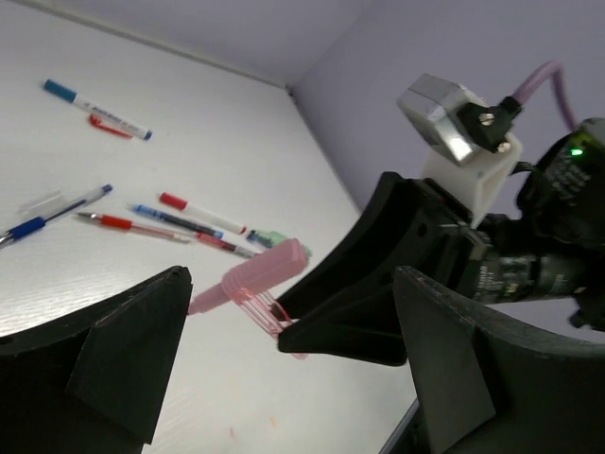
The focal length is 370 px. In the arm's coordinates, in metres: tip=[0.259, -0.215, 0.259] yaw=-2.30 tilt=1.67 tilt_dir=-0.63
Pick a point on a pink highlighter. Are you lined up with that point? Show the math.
Pink highlighter: pixel (244, 284)
Where the gripper would land if lowered vertically: (76, 432)
Offset right in the picture ~ 0.009 m
Offset up in the picture ~ 0.028 m
Picture right, in the arm's axes = (cos(yaw), sin(yaw)) = (cos(-2.30), sin(-2.30)) = (-0.666, -0.746)
Picture up, in the arm's axes = (-sin(yaw), cos(yaw)) = (0.746, -0.666)
Move = offset right * picture right + offset up * picture up = 0.009 * (-0.666, -0.746) + 0.028 * (0.746, -0.666) = (0.015, -0.025) m
Target = tip + move = (0.259, -0.215) + (0.015, -0.025) = (0.274, -0.240) m
Distance to move = sqrt(0.015**2 + (-0.025)**2) = 0.029 m
Lined up (within 0.02 m)? 0.029 >= 0.02, so no
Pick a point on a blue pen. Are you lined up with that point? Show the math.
Blue pen: pixel (34, 224)
Where the gripper would land if lowered vertically: (76, 432)
Offset right in the picture ~ -0.105 m
Offset up in the picture ~ 0.141 m
Picture right, in the arm's axes = (cos(yaw), sin(yaw)) = (cos(-2.30), sin(-2.30)) = (-0.666, -0.746)
Picture up, in the arm's axes = (-sin(yaw), cos(yaw)) = (0.746, -0.666)
Move = offset right * picture right + offset up * picture up = -0.105 * (-0.666, -0.746) + 0.141 * (0.746, -0.666) = (0.175, -0.016) m
Target = tip + move = (0.259, -0.215) + (0.175, -0.016) = (0.434, -0.231) m
Distance to move = sqrt(0.175**2 + (-0.016)**2) = 0.176 m
Lined up (within 0.02 m)? 0.176 >= 0.02, so no
